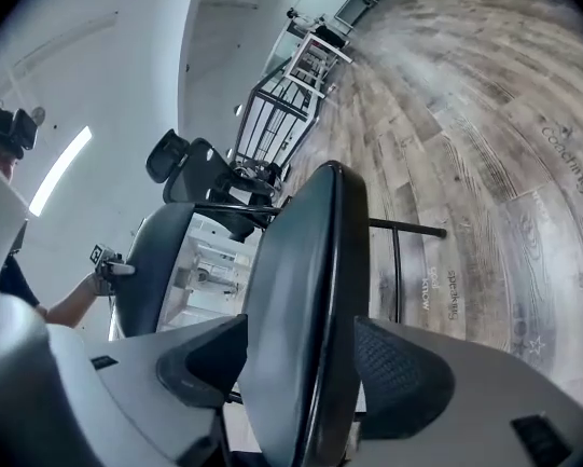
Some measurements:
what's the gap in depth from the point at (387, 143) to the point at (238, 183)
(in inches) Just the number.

20

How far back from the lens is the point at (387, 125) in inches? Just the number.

27

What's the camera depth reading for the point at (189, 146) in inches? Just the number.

34

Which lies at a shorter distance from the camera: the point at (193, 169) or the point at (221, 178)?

point at (193, 169)

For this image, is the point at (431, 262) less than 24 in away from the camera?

Yes

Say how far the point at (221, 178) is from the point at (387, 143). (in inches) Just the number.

42

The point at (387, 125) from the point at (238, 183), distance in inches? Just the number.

41

